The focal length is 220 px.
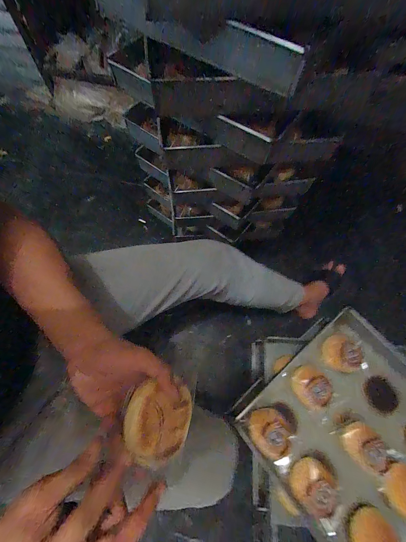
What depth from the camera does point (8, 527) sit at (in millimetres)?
193

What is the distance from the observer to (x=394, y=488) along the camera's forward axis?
0.471 meters

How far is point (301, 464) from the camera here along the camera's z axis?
1.564ft

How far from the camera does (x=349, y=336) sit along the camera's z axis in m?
0.599

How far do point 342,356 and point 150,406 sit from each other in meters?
0.500

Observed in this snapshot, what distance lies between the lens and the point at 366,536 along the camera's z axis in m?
0.435

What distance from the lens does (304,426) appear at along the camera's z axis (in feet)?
1.673

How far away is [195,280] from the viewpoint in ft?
1.713

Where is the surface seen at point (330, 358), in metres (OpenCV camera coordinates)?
(0.318, 0.218, 0.553)

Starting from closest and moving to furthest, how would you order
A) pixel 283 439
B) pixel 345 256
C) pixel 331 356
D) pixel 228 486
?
pixel 228 486 < pixel 283 439 < pixel 331 356 < pixel 345 256

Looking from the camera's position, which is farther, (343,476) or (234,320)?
(234,320)

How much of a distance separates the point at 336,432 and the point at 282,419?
0.125 m

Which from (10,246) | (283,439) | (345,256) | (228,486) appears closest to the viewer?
(10,246)

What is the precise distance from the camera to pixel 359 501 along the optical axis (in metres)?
0.466

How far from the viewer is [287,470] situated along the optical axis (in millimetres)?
470

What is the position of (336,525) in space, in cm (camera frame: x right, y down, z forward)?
(26.7, 50.7, 44.3)

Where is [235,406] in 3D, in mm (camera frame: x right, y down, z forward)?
(84, 348, 572)

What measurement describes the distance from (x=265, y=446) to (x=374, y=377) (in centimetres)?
33.1

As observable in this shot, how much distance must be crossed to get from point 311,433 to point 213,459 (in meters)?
0.243

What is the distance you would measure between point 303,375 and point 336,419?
11.4 centimetres

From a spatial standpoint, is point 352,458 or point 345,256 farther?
point 345,256

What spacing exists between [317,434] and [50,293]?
611 mm
